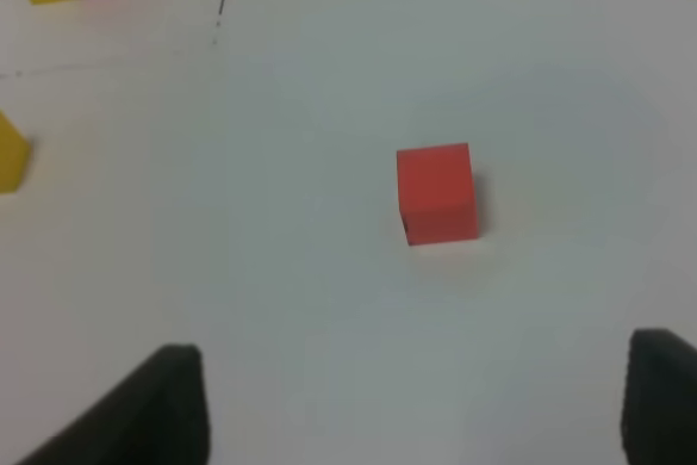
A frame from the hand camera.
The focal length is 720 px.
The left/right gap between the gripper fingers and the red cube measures 3.1 cm right.
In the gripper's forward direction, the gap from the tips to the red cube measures 23.4 cm.
